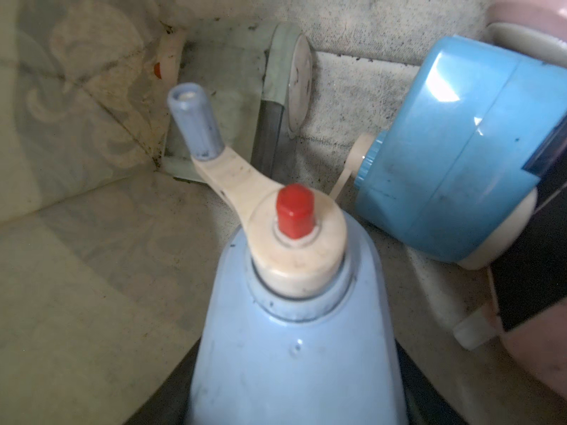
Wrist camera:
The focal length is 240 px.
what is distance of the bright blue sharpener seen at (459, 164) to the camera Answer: Close to 84 mm.
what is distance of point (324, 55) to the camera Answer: Close to 134 mm.
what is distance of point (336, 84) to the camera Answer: Close to 137 mm.
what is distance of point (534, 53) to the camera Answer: Close to 75 mm.
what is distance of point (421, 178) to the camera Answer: Close to 92 mm.
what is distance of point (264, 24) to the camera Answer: Close to 117 mm.
